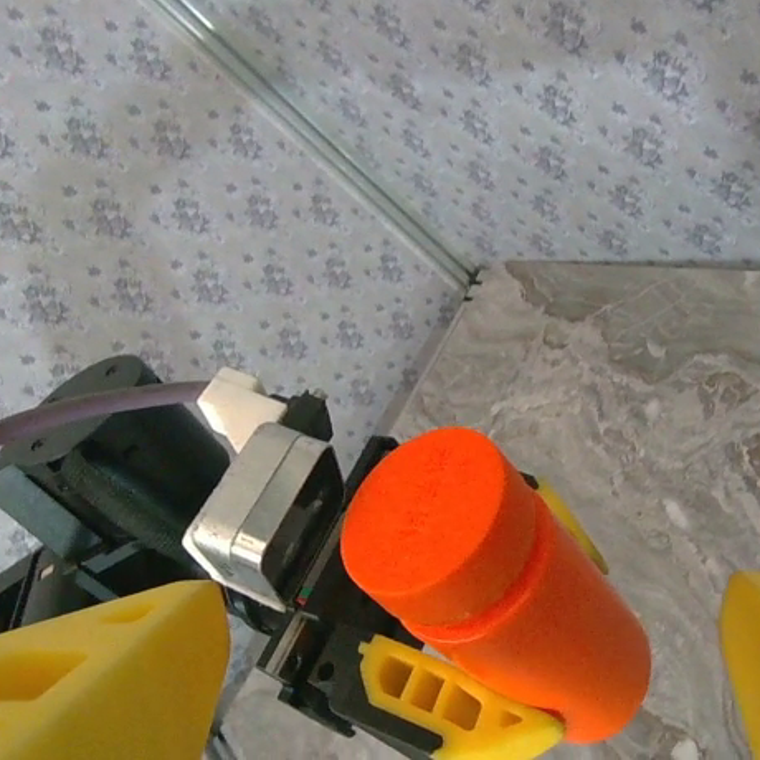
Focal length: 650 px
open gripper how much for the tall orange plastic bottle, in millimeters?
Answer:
~45 mm
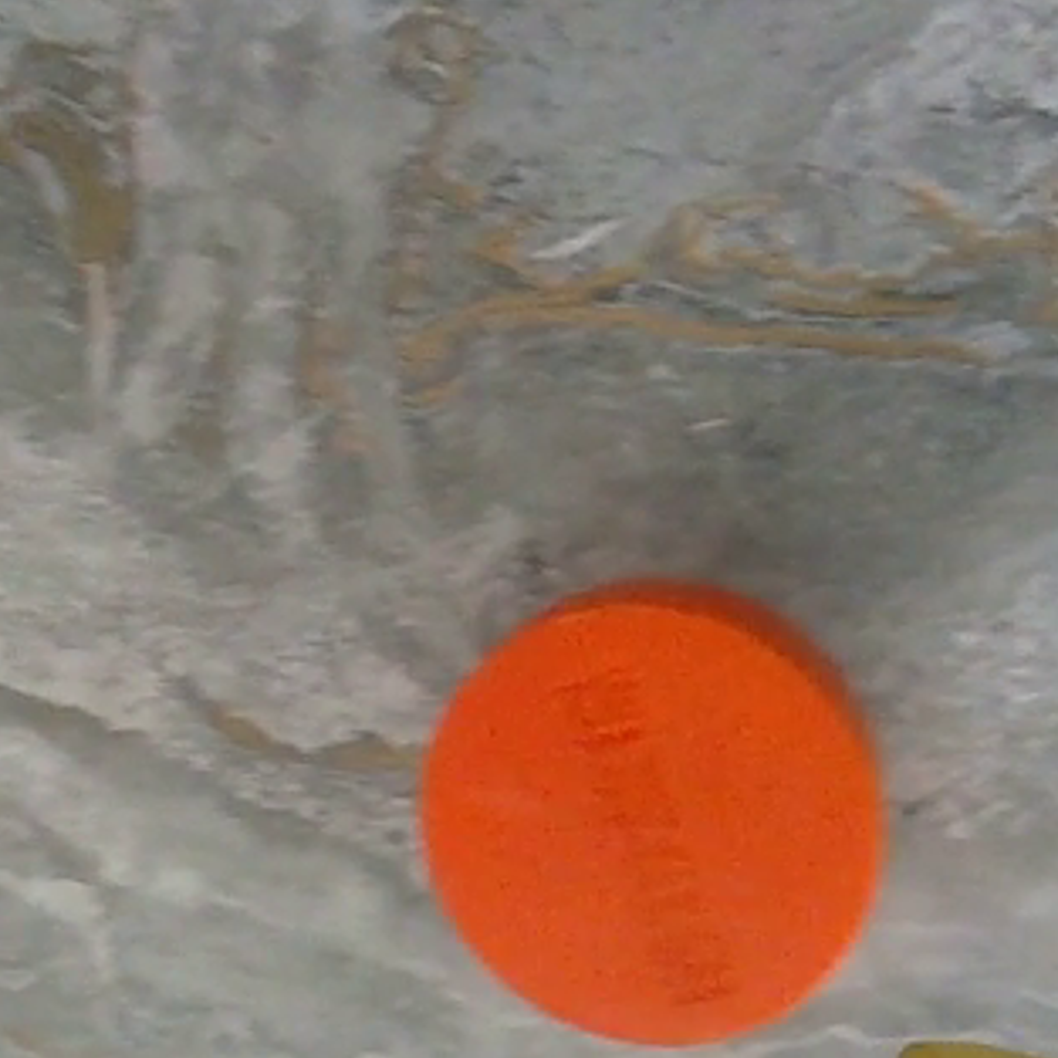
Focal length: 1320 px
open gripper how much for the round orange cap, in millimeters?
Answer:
~50 mm
